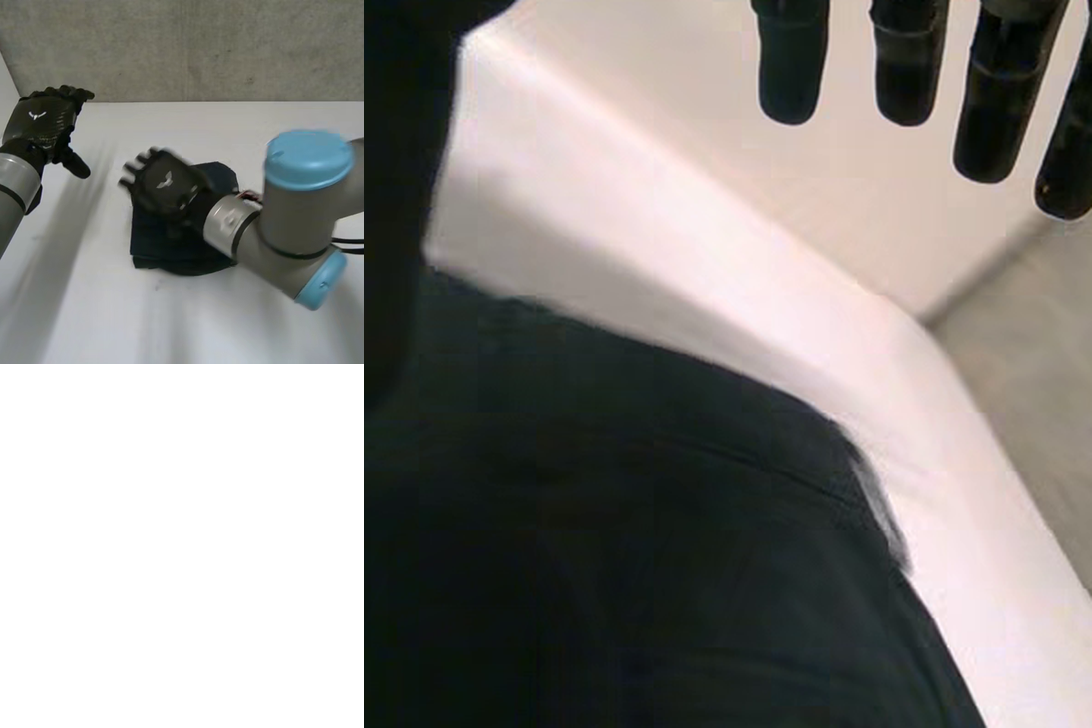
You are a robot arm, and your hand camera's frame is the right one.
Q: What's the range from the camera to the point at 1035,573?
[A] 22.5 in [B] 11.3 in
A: [A]
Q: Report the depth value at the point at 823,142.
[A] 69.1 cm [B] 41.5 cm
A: [A]
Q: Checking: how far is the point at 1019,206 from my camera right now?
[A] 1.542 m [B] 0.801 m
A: [B]
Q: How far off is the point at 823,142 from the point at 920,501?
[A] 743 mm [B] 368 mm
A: [B]
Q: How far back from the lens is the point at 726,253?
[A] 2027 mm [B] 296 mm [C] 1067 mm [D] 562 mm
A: [D]
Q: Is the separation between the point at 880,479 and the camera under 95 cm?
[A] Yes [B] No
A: [A]
